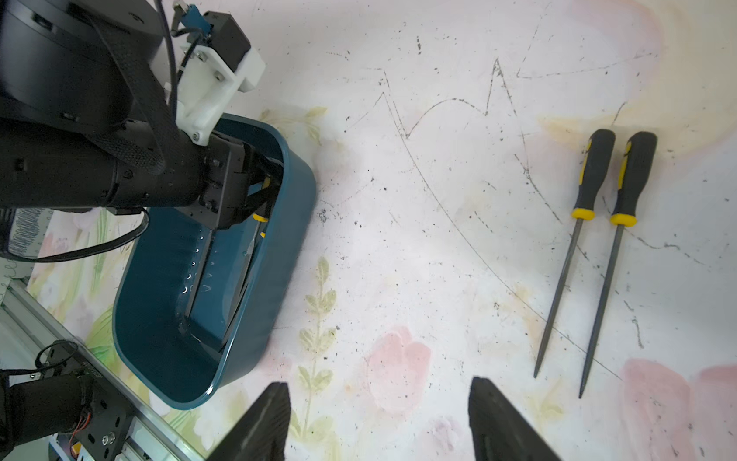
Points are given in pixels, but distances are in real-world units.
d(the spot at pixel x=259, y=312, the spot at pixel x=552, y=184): 0.27 m
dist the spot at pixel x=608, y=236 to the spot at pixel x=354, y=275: 0.21 m
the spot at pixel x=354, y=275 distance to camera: 0.28 m
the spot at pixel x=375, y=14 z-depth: 0.32 m
